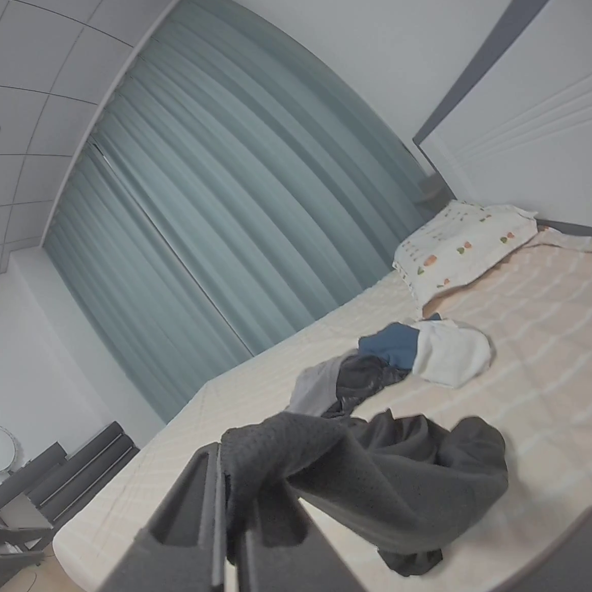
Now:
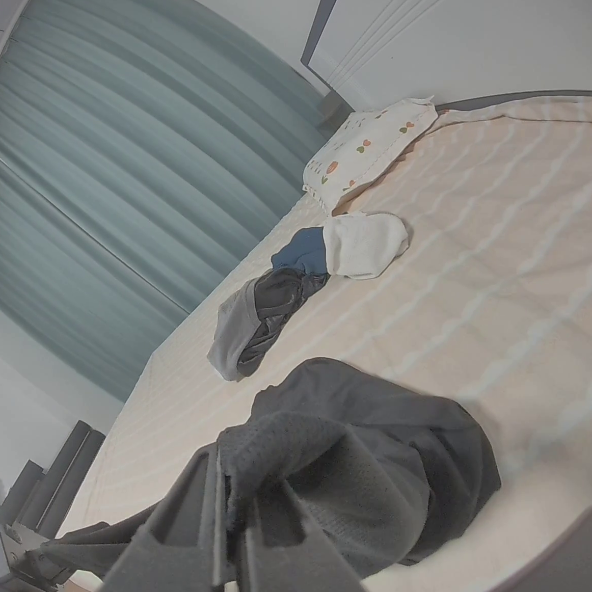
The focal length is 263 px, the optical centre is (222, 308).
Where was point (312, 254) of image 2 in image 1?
[400, 350]
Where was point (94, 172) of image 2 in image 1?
[195, 201]
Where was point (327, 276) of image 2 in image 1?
[408, 373]
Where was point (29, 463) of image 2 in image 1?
[56, 445]
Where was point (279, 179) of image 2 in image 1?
[370, 248]
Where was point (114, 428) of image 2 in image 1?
[152, 443]
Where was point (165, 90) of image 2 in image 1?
[278, 140]
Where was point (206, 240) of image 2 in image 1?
[286, 290]
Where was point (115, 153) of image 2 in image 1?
[219, 188]
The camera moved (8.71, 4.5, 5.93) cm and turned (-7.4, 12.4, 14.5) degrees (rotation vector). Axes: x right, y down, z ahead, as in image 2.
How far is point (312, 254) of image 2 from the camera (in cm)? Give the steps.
In image 1: (400, 350)
Lens distortion: too large to triangulate
Estimated depth ≈ 49.7 cm
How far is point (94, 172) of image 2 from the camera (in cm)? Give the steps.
In image 1: (195, 201)
Lens distortion: too large to triangulate
Estimated depth ≈ 160.6 cm
